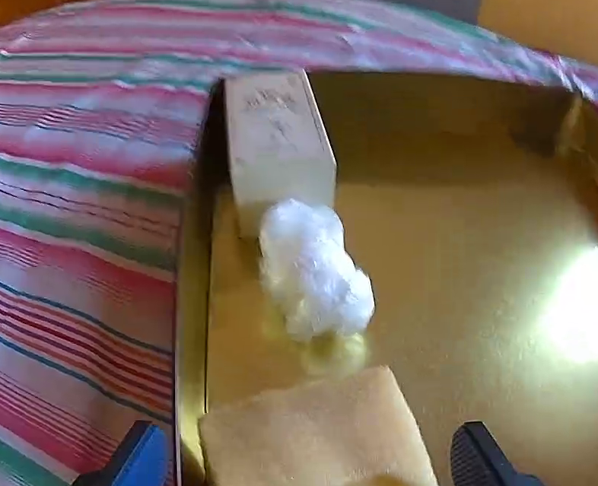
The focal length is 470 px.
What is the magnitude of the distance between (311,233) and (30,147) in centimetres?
26.3

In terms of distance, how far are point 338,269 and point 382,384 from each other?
63 mm

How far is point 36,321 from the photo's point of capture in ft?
0.722

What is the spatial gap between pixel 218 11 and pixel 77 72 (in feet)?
0.584

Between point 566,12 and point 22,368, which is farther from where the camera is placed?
point 566,12

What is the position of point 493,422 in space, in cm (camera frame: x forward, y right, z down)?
(18.7, 8.8, 7.9)

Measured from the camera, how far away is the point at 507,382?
20.0 cm

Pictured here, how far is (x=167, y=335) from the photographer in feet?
0.714

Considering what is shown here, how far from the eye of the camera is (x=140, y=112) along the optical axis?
1.162 feet

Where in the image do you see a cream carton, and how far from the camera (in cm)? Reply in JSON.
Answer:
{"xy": [277, 144], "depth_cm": 23.4}

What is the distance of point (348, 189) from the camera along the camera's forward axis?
0.286 metres

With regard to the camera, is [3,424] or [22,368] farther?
[22,368]

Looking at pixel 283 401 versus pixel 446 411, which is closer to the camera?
pixel 283 401

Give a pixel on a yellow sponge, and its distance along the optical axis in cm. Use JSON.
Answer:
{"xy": [318, 480], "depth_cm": 12.3}

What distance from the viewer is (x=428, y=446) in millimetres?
180

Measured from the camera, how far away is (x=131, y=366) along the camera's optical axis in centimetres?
20.5

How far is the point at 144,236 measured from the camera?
26.3 cm

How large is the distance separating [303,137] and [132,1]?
0.462 metres

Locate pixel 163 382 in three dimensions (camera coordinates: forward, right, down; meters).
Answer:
(0.200, -0.062, 0.063)

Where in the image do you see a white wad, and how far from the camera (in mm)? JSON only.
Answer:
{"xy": [314, 273], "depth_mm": 199}
